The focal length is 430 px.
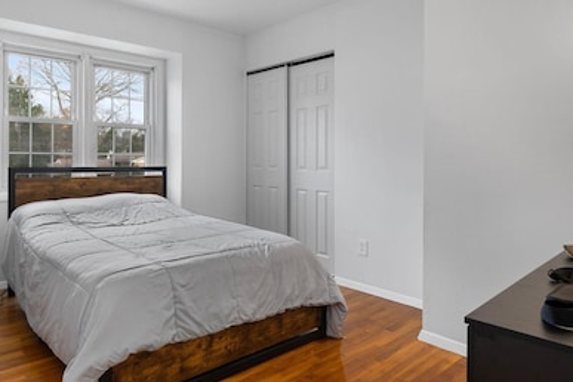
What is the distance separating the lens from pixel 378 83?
3.64 m

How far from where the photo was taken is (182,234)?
2813 millimetres

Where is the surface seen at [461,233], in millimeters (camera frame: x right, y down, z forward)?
(1000, 236, 2690)

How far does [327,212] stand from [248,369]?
208cm

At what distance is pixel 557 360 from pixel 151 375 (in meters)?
1.64

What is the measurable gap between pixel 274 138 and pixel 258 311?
8.41 feet

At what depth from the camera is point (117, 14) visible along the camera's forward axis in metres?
3.72

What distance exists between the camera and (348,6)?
3.80 meters

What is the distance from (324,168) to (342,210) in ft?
1.54

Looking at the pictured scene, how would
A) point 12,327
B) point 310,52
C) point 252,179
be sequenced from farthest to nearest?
point 252,179 > point 310,52 > point 12,327

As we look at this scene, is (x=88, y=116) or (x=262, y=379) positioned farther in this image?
(x=88, y=116)

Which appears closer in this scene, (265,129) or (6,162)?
(6,162)

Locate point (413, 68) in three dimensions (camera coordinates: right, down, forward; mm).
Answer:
(961, -951, 3404)

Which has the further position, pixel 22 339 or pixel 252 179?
pixel 252 179

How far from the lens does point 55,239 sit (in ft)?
8.35

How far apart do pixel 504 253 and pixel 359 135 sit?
1.61 metres

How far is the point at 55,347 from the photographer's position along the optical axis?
6.90ft

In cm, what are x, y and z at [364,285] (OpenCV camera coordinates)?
(65, 80, 390)

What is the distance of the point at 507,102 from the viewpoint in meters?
2.49

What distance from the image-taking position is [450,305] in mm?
2766

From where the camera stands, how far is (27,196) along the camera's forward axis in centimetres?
339

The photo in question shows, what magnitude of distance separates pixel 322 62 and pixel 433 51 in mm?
1578

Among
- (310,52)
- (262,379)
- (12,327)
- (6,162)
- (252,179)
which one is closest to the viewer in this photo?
(262,379)
